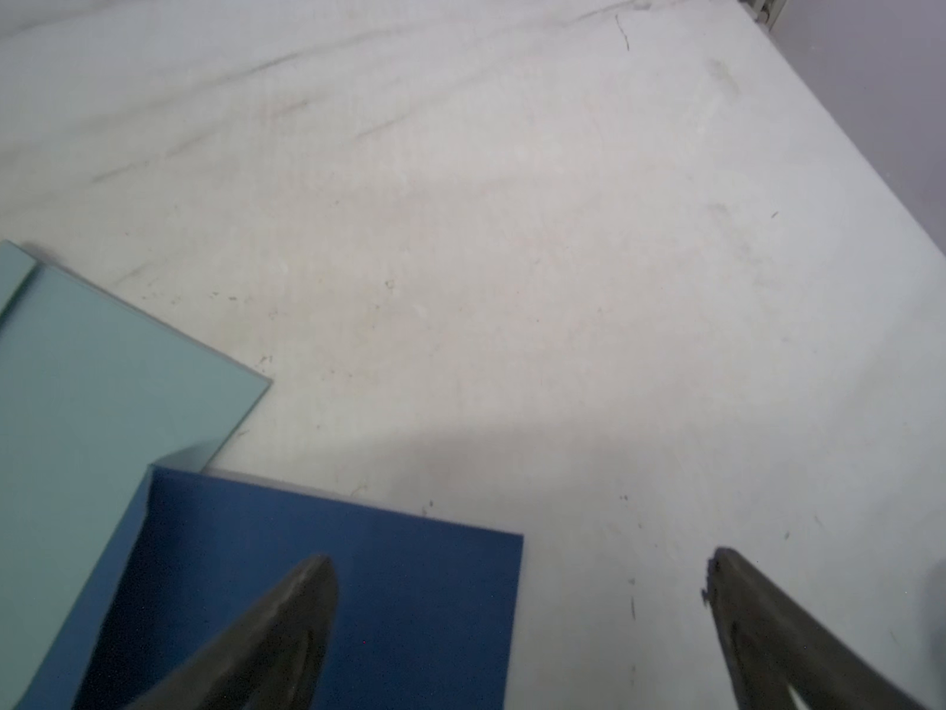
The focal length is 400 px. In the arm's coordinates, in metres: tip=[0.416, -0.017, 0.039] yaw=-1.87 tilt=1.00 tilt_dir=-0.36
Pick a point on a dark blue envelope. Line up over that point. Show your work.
Dark blue envelope: at (415, 584)
Spot straight below the gripper: (511, 578)
Error right in the picture ≈ -0.027 m
Error up in the picture ≈ -0.001 m
Picture right, in the arm's axes = (cos(yaw), sin(yaw)) = (cos(-1.87), sin(-1.87)) = (-0.295, -0.956)
Picture up, in the arm's axes = (-sin(yaw), cos(yaw)) = (0.956, -0.295)
Move = error right × picture right + error up × picture up = -0.027 × (-0.295, -0.956) + (-0.001) × (0.956, -0.295) = (0.007, 0.026) m
Target = tip + move = (0.416, -0.017) + (0.007, 0.026) = (0.423, 0.009) m
Distance to move = √(0.007² + 0.026²) = 0.027 m
Lined up before moving (within 0.02 m)? 0.027 ≥ 0.02, so no
